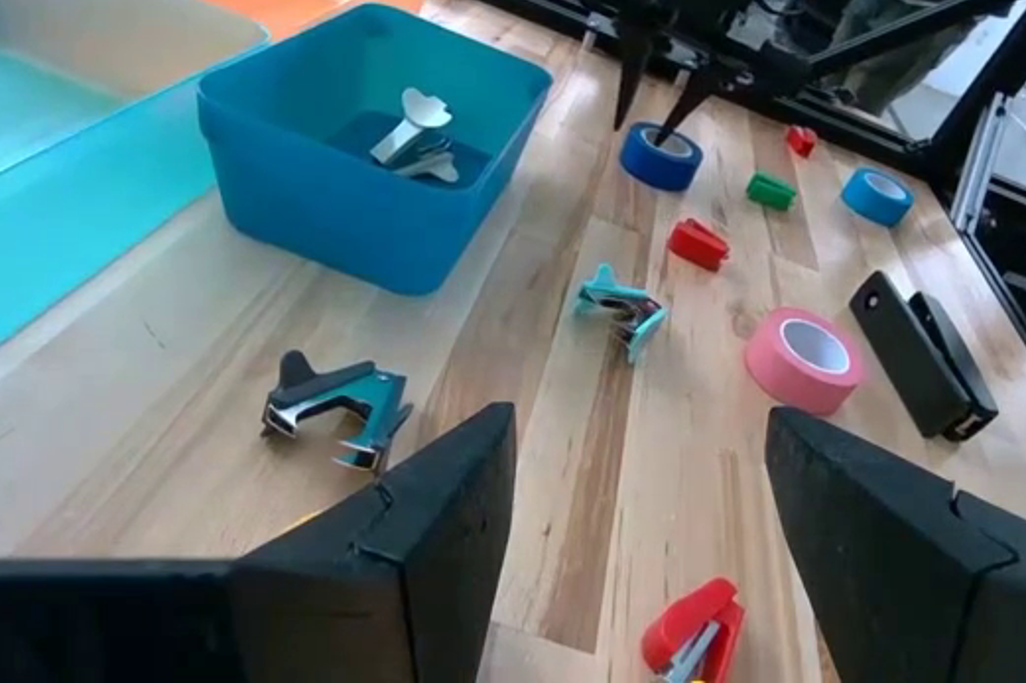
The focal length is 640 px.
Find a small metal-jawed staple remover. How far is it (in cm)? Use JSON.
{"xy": [361, 388], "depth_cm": 24.5}
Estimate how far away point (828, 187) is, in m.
0.61
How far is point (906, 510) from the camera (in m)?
0.07
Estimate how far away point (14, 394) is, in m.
0.22
